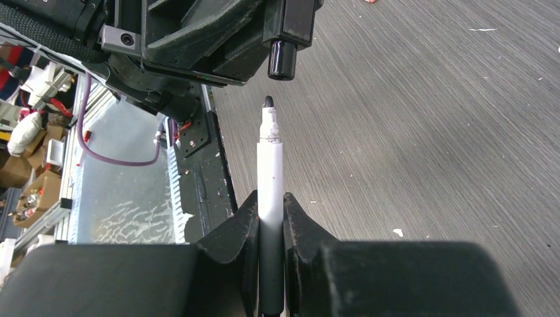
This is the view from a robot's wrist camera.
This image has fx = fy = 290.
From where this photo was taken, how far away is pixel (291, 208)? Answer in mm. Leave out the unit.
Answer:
114
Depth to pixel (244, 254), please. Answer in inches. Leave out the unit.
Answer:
3
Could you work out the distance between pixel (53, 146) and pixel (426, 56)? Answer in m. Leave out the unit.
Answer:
3.34
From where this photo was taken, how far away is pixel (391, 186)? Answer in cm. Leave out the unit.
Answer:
31
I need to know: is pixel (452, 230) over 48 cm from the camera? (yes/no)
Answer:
No
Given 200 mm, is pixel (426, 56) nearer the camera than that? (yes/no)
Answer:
No
